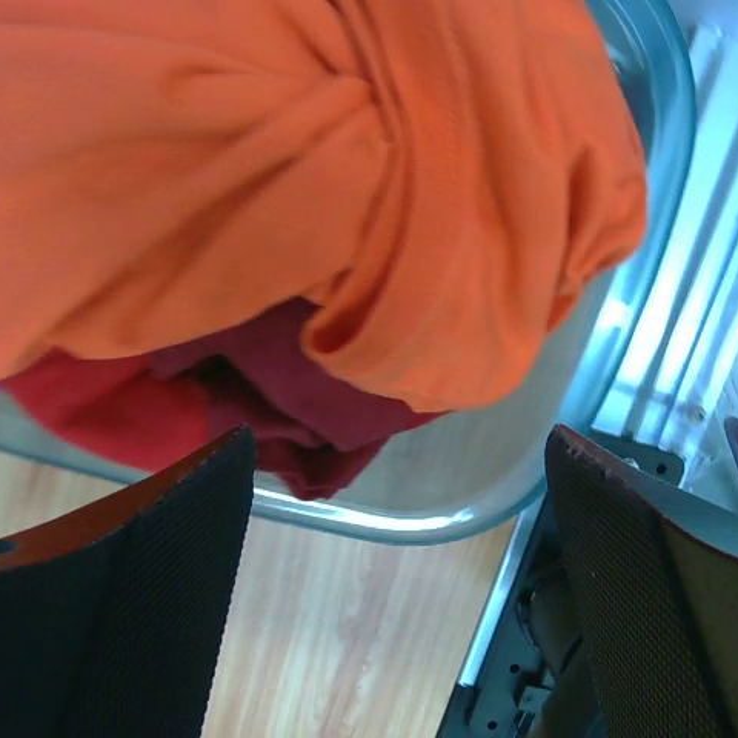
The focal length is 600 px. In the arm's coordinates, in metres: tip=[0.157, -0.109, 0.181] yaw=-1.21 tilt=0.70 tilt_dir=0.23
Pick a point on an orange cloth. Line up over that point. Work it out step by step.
Orange cloth: pixel (146, 172)
Spot straight below the gripper: (382, 388)
Error right in the image ≈ -0.068 m
Error up in the image ≈ 0.071 m
Image right, in the arm's axes = (cos(yaw), sin(yaw)) = (cos(-1.21), sin(-1.21)) = (0.353, -0.936)
Image up, in the arm's axes = (-sin(yaw), cos(yaw)) = (0.936, 0.353)
Move = error right × image right + error up × image up = -0.068 × (0.353, -0.936) + 0.071 × (0.936, 0.353) = (0.042, 0.089) m
Goal = tip + move = (0.157, -0.109) + (0.042, 0.089) = (0.199, -0.020) m
Distance to move = √(0.042² + 0.089²) = 0.098 m
Lined up to begin with (within 0.02 m)? 0.098 ≥ 0.02, so no
